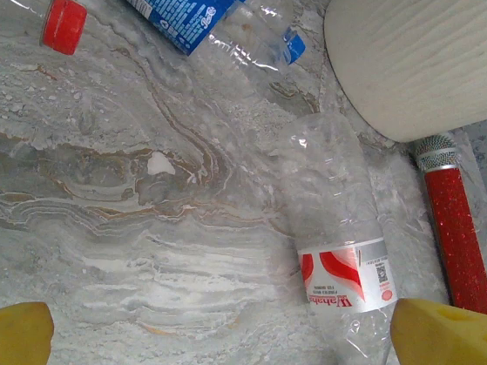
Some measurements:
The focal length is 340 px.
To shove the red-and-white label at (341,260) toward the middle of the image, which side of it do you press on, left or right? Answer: right
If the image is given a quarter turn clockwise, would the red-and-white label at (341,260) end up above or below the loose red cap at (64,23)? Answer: below
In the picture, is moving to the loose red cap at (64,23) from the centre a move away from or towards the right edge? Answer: away from
